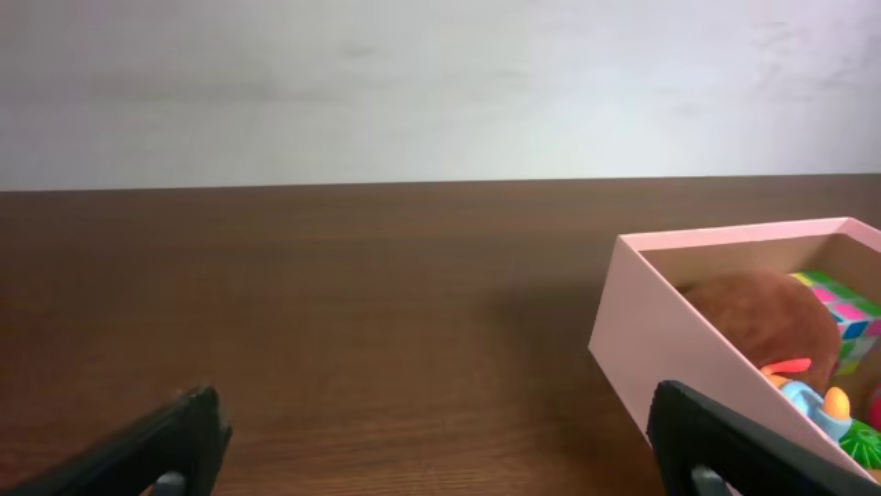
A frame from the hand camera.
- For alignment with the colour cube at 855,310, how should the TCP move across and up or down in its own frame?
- To line the gripper up with the colour cube at 855,310 in its own frame, it should move 28.3 cm to the right and 9.9 cm down.
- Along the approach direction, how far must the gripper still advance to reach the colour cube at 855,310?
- Around 18.3 cm to go.
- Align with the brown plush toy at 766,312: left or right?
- The answer is right.
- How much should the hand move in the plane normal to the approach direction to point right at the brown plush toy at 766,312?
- Go 20.4 cm to the right and 8.6 cm down.
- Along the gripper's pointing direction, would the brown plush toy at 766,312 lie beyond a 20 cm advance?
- No.
